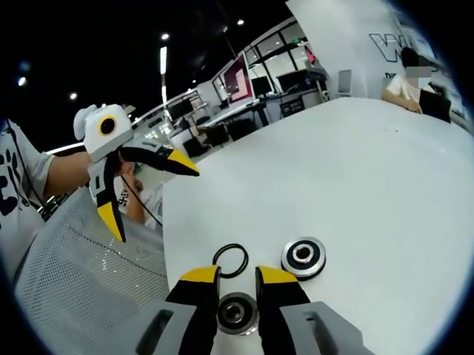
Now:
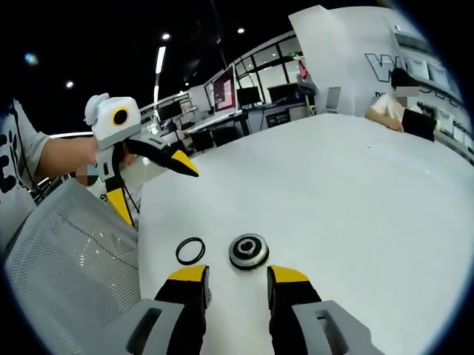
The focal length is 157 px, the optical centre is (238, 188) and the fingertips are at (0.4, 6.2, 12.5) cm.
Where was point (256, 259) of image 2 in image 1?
[316, 268]
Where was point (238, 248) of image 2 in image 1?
[293, 256]
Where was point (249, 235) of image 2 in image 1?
[303, 240]
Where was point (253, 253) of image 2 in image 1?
[311, 261]
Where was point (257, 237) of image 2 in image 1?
[311, 241]
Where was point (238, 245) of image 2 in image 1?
[293, 251]
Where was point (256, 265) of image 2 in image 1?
[315, 274]
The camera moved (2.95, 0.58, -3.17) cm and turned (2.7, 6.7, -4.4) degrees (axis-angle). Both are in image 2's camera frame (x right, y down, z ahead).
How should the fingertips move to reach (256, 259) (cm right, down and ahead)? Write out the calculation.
In image 1: (316, 268)
Lens distortion: too large to triangulate
Depth by eye ≈ 14.5 cm
Right of the camera ≈ 1.8 cm
Down from the camera ≈ 7.1 cm
Offset = (right, down, depth) − fingertips = (1.8, 7.1, 14.5) − (0.4, 6.2, 12.5) = (1.4, 0.9, 2.0) cm
Between the fingers? no
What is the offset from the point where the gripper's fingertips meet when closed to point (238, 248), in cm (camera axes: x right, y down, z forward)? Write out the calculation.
In image 1: (293, 256)
Lens distortion: too large to triangulate
Depth by eye ≈ 15.9 cm
Right of the camera ≈ 0.0 cm
Down from the camera ≈ 6.4 cm
Offset = (right, down, depth) − fingertips = (0.0, 6.4, 15.9) − (0.4, 6.2, 12.5) = (-0.4, 0.2, 3.4) cm
Between the fingers? no
